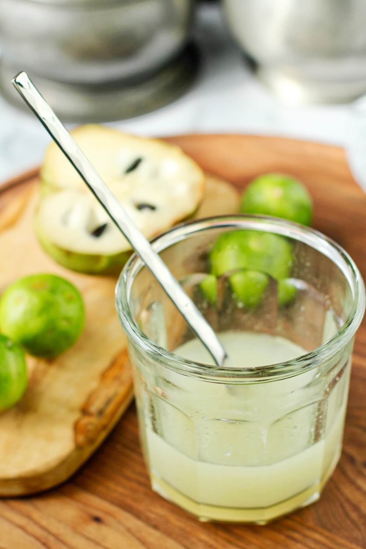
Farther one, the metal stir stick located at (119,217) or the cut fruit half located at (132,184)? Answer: Of the two, the metal stir stick located at (119,217) and the cut fruit half located at (132,184), the farther is the cut fruit half.
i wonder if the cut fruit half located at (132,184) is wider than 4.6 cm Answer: Yes.
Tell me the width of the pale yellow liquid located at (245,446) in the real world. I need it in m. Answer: The width across the pale yellow liquid located at (245,446) works out to 0.073 m.
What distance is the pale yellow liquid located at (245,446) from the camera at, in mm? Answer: The pale yellow liquid located at (245,446) appears at a camera distance of 352 mm.
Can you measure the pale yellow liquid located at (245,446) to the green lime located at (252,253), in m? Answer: The distance of the pale yellow liquid located at (245,446) from the green lime located at (252,253) is about 0.094 m.
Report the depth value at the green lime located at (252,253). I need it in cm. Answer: The camera is separated from the green lime located at (252,253) by 41.2 cm.
